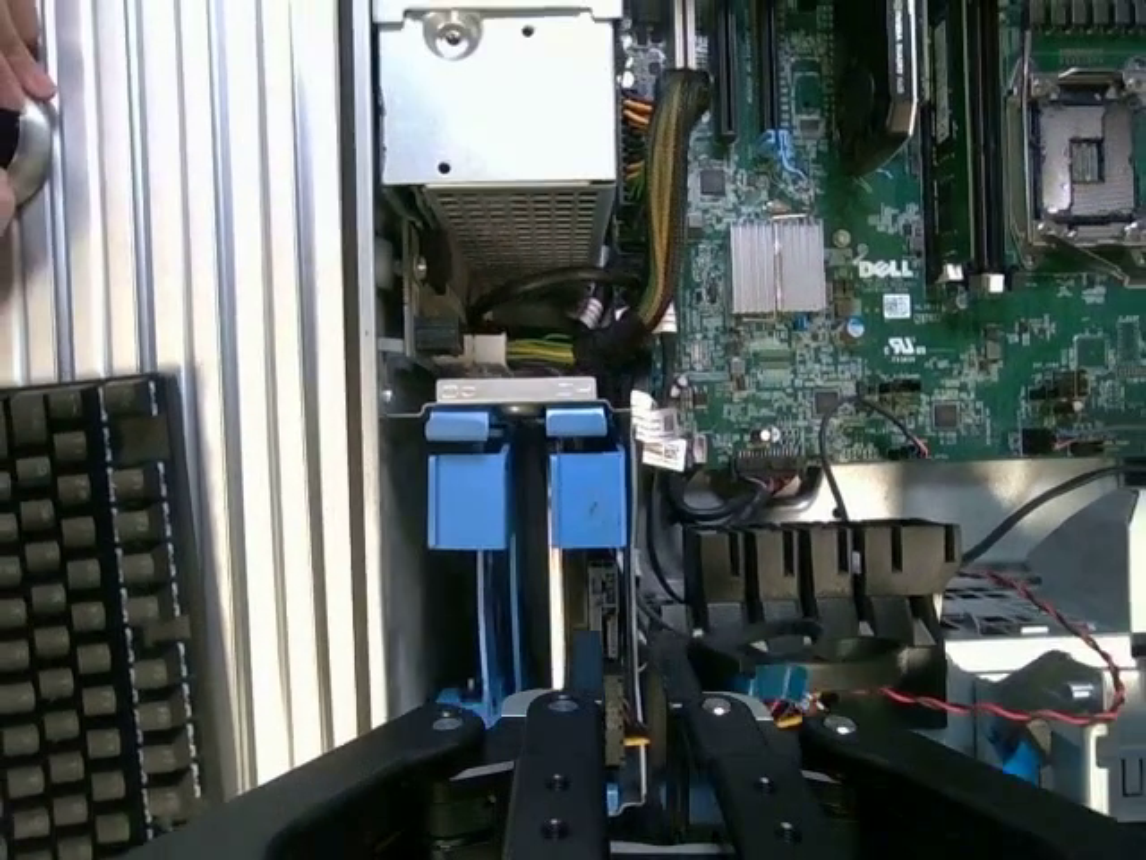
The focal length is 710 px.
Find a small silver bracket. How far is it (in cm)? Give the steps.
Position in the image: (514, 389)
Opposite edges: (436, 390), (597, 390)
Apparent size = 597 - 436 = 161 px
Real size ≈ 4.5 cm
Distance = focal length × real size / apparent size = 710 × 4.5 / 161 = 19.8 cm
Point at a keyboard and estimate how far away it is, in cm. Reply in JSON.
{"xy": [92, 592], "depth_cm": 32.1}
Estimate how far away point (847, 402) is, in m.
0.335
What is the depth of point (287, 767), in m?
0.359
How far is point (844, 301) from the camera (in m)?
0.337
